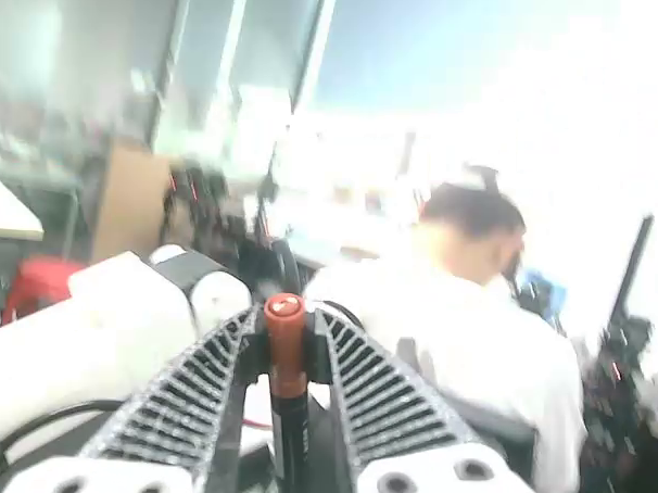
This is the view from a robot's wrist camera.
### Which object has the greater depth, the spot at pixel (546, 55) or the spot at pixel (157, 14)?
The spot at pixel (157, 14)

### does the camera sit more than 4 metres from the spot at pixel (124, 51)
No

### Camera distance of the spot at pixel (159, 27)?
2.32 metres

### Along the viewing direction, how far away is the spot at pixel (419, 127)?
2.04 metres

